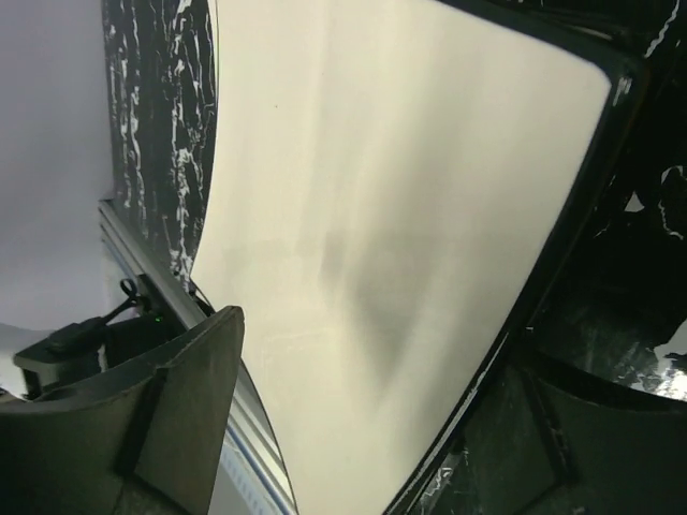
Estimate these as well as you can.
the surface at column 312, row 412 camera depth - 20.8 cm
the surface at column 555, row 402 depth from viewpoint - 7.1 cm
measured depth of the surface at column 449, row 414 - 13.6 cm
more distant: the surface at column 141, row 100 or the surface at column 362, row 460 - the surface at column 141, row 100
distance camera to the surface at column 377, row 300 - 16.2 cm
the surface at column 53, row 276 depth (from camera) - 70.1 cm
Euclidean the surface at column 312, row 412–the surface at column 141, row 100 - 41.3 cm
